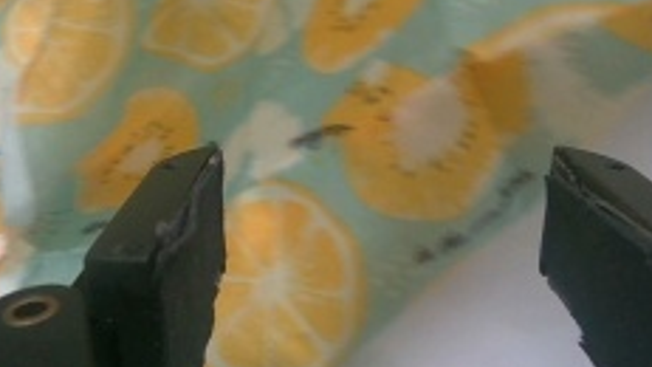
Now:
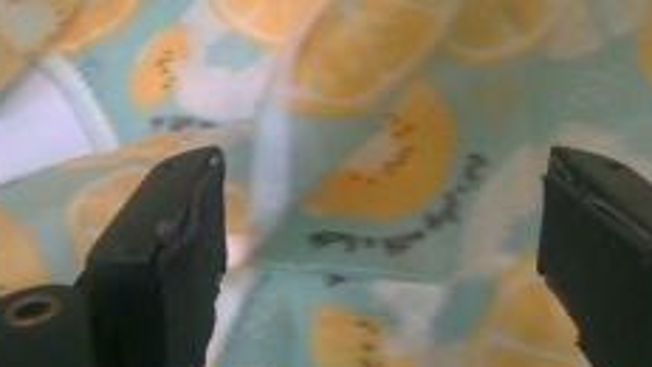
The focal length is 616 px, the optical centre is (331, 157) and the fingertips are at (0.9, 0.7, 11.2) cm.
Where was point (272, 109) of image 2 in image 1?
[9, 126]
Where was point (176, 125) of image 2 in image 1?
out of view
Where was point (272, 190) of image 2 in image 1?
[18, 190]
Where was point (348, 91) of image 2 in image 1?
[58, 101]
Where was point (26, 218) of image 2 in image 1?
out of view
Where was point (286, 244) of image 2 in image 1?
[49, 235]
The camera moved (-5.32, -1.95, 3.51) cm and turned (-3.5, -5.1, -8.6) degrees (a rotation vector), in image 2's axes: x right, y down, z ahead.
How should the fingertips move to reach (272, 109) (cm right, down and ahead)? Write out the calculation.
In image 1: (9, 126)
Lens distortion: small
With the camera's turn undone = (9, 126) rotated by (3.5, 5.1, 8.6) degrees = (84, 48)
Parallax in x = 84 - 272 = -188 px
Pixels from centre = 84 - 331 = -247 px
Depth = (focal length * move right - pixels from centre * move ahead) / parallax = (616 * (-5.32) - (-247) * 3.51) / (-188) = (-3277.12 - (-866.97)) / (-188) = -2410.15 / (-188) = 12.8 cm
Right of the camera = (x - centre x) * depth / focal length = (272 - 331) * 12.8 / 616 = -1.2 cm
Down from the camera = (y - centre y) * depth / focal length = (109 - 157) * 12.8 / 616 = -1.0 cm
From the fingertips = (right, down, depth) - fingertips = (-1.2, -1.0, 12.8) - (0.9, 0.7, 11.2) = (-2.1, -1.7, 1.6) cm
If I closed now, would that point be between the fingertips? no
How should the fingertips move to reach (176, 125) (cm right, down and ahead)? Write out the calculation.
In image 1: out of view, so can't triangulate
Estimated depth ≈ 18.6 cm
Right of the camera = (x - centre x) * depth / focal length = (176 - 331) * 18.6 / 616 = -4.7 cm
Down from the camera = (y - centre y) * depth / focal length = (125 - 157) * 18.6 / 616 = -1.0 cm
From the fingertips = (right, down, depth) - fingertips = (-4.7, -1.0, 18.6) - (0.9, 0.7, 11.2) = (-5.6, -1.7, 7.4) cm
If I closed now, would that point be between the fingertips? no
